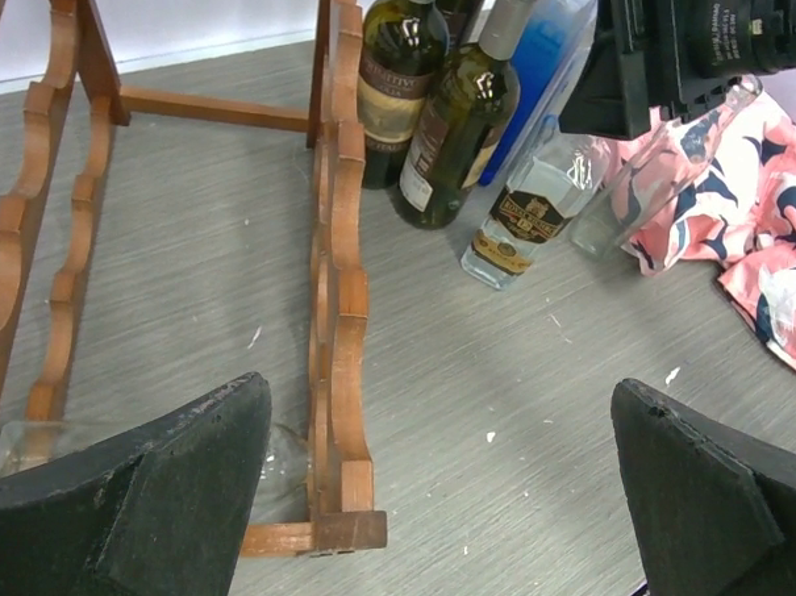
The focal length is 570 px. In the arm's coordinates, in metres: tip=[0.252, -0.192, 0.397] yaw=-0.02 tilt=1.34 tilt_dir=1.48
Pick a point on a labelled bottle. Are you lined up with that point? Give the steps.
Labelled bottle: at (562, 166)
Spot straight below the gripper: (368, 474)
Offset right in the image ~ 0.148 m
Offset up in the image ~ 0.258 m
Image right, in the arm's axes = (cos(yaw), sin(yaw)) = (cos(-0.02), sin(-0.02)) = (1.000, -0.020)
Image up, in the arm's axes = (-sin(yaw), cos(yaw)) = (0.020, 1.000)
Move = offset right * image right + offset up * image up = 0.148 * (1.000, -0.020) + 0.258 * (0.020, 1.000) = (0.153, 0.255) m
Target = tip + move = (0.252, -0.192) + (0.153, 0.255) = (0.405, 0.063) m
Length of the move = sqrt(0.153**2 + 0.255**2) = 0.297 m
Lined up (within 0.02 m)? 0.297 >= 0.02, so no
